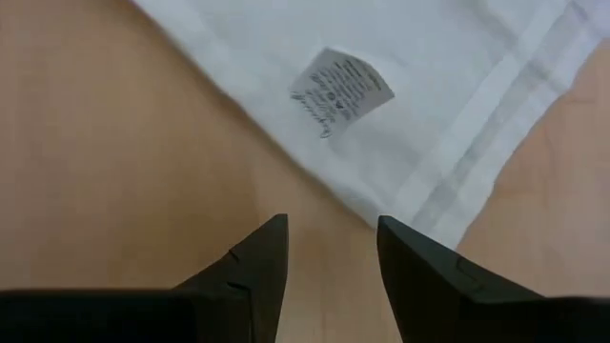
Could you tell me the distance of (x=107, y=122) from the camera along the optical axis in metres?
0.113

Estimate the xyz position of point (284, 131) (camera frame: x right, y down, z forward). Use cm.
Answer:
(-0.8, -1.6, 12.6)

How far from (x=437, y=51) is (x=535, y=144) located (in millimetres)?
70

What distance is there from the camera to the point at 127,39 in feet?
0.381

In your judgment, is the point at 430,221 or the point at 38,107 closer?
the point at 38,107

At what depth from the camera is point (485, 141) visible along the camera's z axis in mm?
150

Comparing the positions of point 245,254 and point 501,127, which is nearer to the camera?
point 245,254

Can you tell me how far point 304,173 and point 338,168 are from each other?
15mm

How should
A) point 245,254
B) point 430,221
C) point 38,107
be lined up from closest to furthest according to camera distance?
point 245,254 < point 38,107 < point 430,221

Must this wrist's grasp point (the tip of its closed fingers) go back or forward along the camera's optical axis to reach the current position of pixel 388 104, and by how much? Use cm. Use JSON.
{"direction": "forward", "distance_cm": 2.9}

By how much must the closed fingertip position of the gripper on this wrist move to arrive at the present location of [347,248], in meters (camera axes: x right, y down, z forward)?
(0.007, 0.013, 0.020)

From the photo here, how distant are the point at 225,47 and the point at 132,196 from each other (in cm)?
6.8

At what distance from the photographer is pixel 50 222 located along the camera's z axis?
106 mm

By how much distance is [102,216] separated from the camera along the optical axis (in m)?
0.110

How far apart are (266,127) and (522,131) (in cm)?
12.9

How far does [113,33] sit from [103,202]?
0.207 ft

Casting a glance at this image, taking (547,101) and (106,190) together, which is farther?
(547,101)

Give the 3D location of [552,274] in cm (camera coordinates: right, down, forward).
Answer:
(12.4, 5.1, 15.3)

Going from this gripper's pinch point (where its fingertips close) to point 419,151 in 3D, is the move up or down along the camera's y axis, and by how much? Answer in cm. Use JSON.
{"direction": "up", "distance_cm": 2.8}

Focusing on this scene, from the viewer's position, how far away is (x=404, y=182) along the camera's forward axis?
0.138 meters

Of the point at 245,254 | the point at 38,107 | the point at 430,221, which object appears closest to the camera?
the point at 245,254

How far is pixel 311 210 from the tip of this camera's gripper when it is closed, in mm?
20

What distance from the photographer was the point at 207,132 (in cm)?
12.0

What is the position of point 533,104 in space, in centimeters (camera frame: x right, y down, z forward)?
(11.8, -3.5, 15.8)

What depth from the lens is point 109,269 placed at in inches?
4.29

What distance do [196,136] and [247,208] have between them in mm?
34

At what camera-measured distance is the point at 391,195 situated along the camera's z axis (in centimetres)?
13.5
